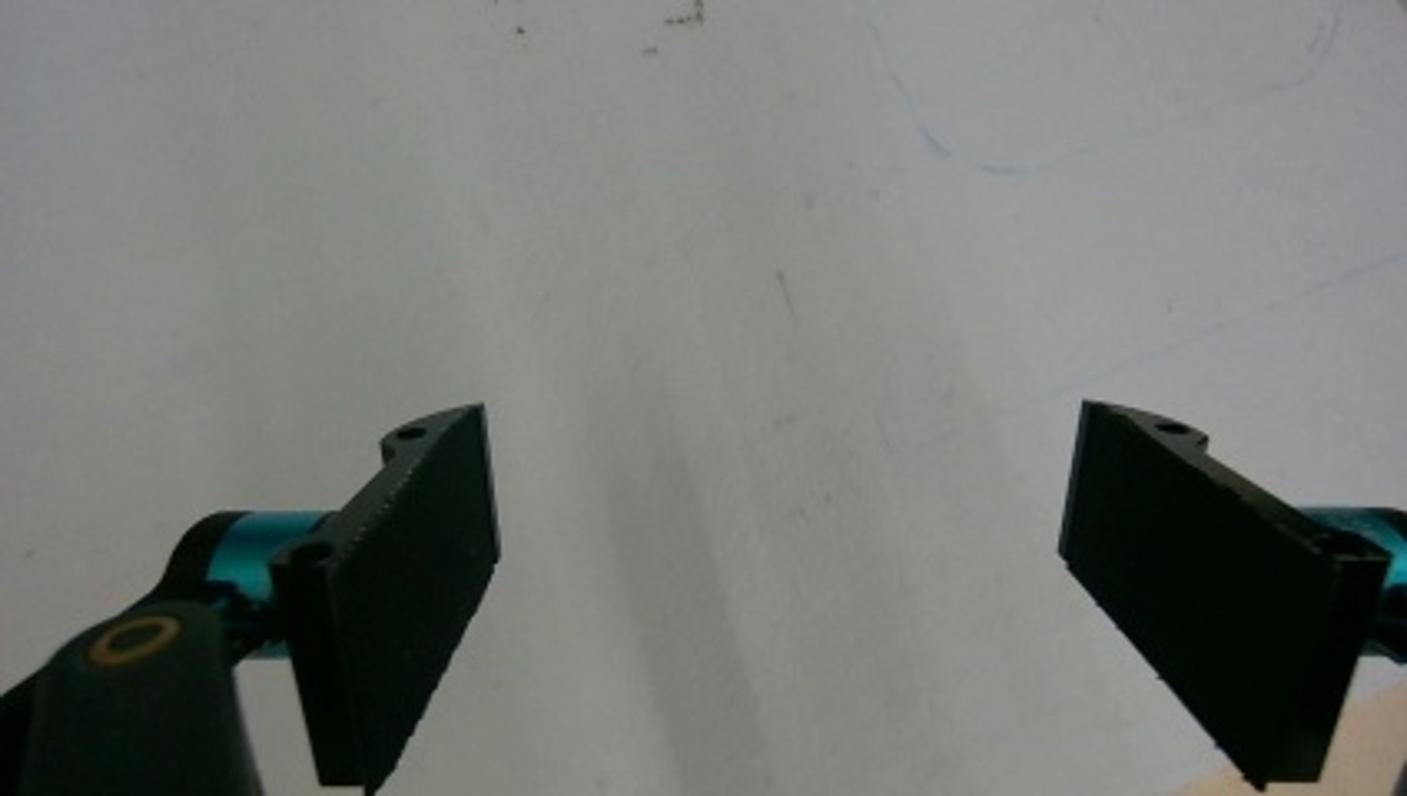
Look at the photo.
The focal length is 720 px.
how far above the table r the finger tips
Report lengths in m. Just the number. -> 0.104
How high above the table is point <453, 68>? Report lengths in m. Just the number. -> 0.000
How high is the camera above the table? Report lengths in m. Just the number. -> 0.214
